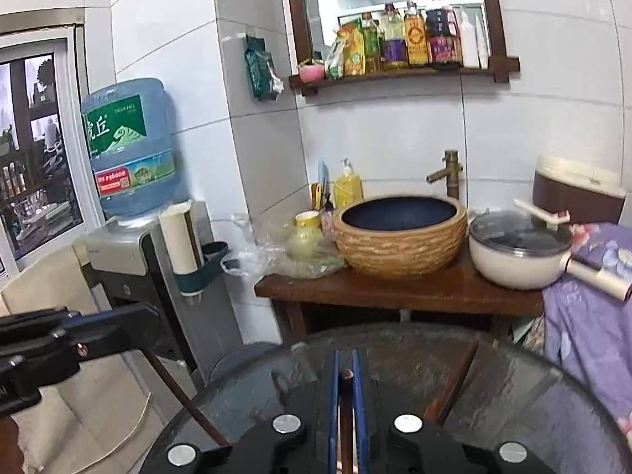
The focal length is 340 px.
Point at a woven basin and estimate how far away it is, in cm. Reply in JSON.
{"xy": [391, 237], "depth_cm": 81.5}
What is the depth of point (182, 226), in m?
0.789
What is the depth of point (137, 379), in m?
1.086
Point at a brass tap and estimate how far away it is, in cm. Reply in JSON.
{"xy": [452, 170], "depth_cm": 101.4}
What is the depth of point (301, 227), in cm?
106.7
